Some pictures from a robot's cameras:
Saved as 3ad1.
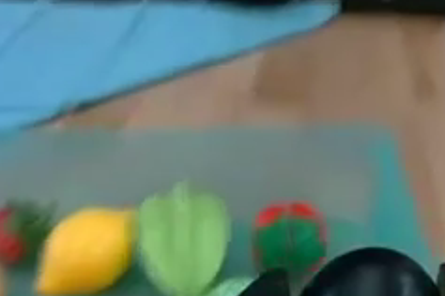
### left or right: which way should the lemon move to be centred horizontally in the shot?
right

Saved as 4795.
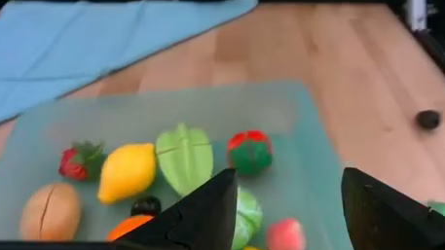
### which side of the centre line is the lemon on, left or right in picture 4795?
left

